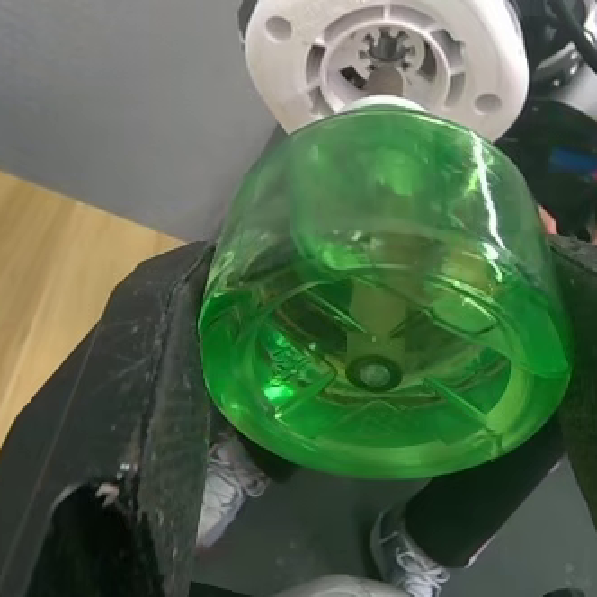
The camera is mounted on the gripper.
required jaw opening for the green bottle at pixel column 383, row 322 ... 4.3 cm
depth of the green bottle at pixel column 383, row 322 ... 8.5 cm
